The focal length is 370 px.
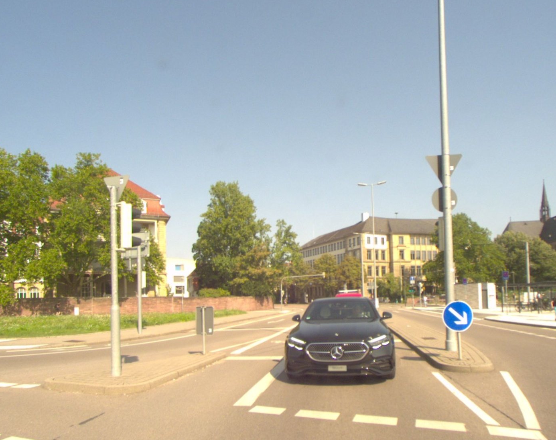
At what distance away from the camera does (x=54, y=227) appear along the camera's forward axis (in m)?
44.4

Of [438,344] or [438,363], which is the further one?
[438,344]

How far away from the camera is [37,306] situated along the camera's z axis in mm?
40536

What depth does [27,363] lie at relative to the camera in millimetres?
10216

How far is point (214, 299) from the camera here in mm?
49732

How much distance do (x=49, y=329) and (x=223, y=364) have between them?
13654 mm

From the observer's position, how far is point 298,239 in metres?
64.4

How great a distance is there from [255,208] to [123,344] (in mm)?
52241

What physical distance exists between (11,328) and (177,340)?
979 centimetres

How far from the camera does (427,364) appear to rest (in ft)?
23.6

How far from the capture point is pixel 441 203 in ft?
27.9

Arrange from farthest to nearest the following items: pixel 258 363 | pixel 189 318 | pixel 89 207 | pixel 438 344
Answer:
pixel 89 207, pixel 189 318, pixel 438 344, pixel 258 363

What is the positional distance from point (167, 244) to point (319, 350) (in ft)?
188

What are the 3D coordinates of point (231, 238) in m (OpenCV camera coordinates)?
(-8.07, 3.42, 64.72)

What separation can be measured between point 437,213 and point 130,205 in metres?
41.5

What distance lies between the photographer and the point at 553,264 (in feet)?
257

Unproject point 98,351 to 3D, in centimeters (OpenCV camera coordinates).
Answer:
(-656, 477, 1280)

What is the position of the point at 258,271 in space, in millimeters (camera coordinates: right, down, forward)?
(-3006, 8065, 56944)

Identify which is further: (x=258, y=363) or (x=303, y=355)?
(x=258, y=363)

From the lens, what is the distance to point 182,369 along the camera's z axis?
7.77 meters

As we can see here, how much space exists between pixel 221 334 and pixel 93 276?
135 feet

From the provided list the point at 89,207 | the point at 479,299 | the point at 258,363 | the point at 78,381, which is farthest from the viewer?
the point at 89,207

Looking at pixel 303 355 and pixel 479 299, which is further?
pixel 479 299
